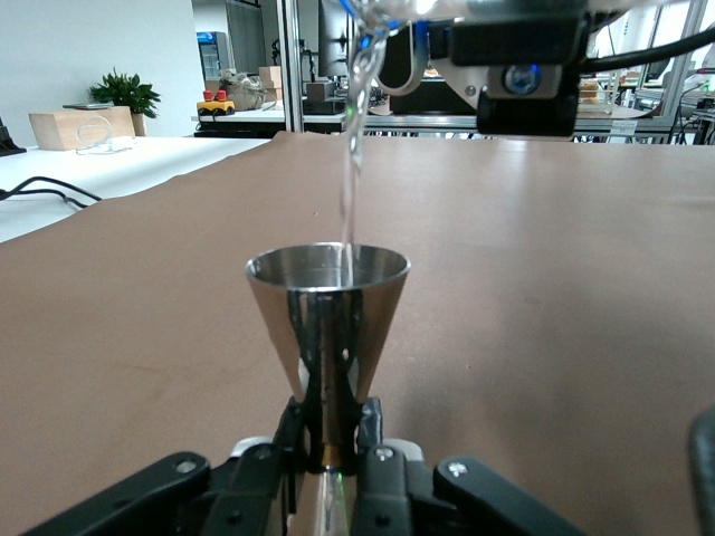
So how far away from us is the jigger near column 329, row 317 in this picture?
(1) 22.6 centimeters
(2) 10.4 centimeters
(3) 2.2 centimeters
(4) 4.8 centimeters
(2)
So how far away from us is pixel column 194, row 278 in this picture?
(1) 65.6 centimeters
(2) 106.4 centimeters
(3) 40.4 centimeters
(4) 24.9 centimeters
(3)
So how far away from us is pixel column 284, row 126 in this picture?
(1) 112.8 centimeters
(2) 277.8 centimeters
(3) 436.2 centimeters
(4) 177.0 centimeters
(4)
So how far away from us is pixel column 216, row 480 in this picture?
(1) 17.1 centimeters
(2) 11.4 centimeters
(2)
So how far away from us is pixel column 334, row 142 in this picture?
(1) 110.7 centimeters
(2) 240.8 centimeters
(1)
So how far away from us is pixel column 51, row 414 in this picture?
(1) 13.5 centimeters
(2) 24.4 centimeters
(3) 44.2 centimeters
(2)
